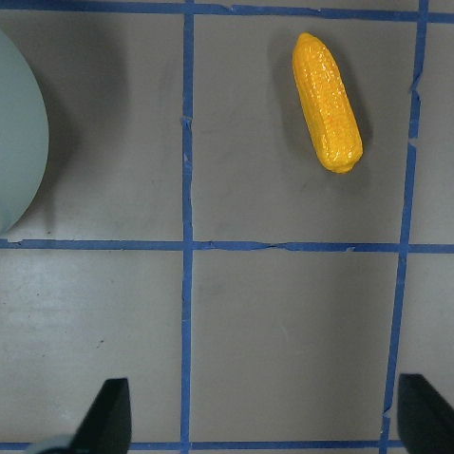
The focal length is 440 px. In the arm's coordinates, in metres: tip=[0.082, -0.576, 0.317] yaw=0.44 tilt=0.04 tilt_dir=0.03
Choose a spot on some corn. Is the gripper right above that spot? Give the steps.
Corn: at (326, 106)
Where the gripper would land: (230, 250)
Gap right in the image ≈ 0.092 m
Gap up in the image ≈ 0.144 m
Image right, in the arm's axes = (cos(yaw), sin(yaw)) = (cos(0.44), sin(0.44)) = (0.905, 0.426)
Image up, in the arm's axes = (-sin(yaw), cos(yaw)) = (-0.426, 0.905)
Move = gap right × image right + gap up × image up = 0.092 × (0.905, 0.426) + 0.144 × (-0.426, 0.905) = (0.022, 0.170) m
Goal = tip + move = (0.082, -0.576) + (0.022, 0.170) = (0.104, -0.406) m
Distance to move = √(0.022² + 0.170²) = 0.171 m
Lined up (within 0.02 m)? 0.171 ≥ 0.02, so no
